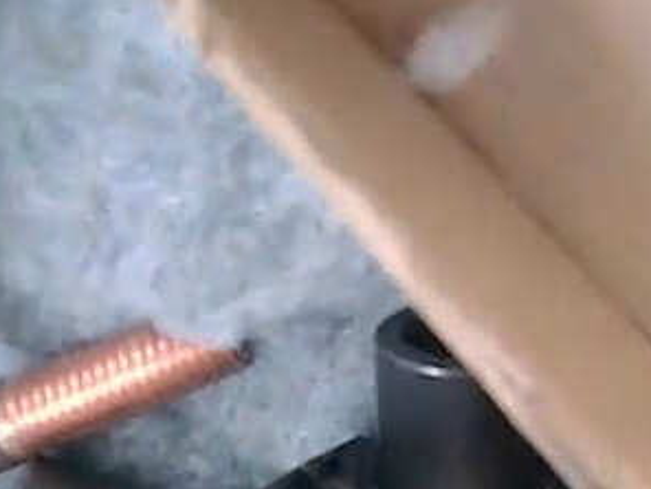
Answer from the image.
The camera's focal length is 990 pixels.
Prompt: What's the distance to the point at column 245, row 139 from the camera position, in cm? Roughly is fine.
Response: 11 centimeters

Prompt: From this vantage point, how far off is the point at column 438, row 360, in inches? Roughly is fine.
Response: 4 inches

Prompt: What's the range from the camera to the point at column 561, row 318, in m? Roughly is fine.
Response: 0.10 meters

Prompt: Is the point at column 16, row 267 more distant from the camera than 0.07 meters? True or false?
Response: true

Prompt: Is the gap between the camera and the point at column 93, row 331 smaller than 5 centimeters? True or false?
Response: false

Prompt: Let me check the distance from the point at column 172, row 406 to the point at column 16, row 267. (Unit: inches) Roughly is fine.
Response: 1 inch

